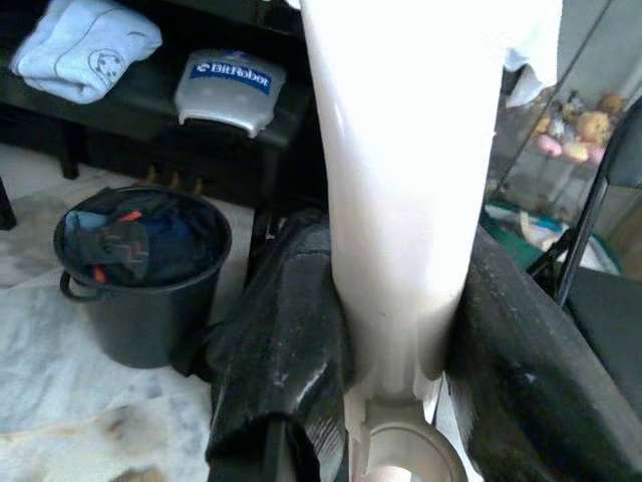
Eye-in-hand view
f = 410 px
- Estimate the camera's range to the surface at (50, 411). Report lengths in mm. Tell me briefly.
- Estimated at 708 millimeters.
- Estimate the camera's range to the surface at (349, 224). Report lengths in mm. Tell me briefly.
- Estimated at 59 millimeters.
- Estimate the camera's range to the surface at (486, 276). Report lengths in mm. Tell me briefly.
- Estimated at 63 millimeters.
- Estimate the camera's range to the surface at (214, 212). Report lengths in mm. Tell me briefly.
- Estimated at 785 millimeters.
- Estimate the camera's range to the surface at (168, 354). Report lengths in mm. Tell me briefly.
- Estimated at 791 millimeters.
- Estimate the camera's range to the surface at (260, 203). Report lengths in mm. Tell me briefly.
- Estimated at 818 millimeters.
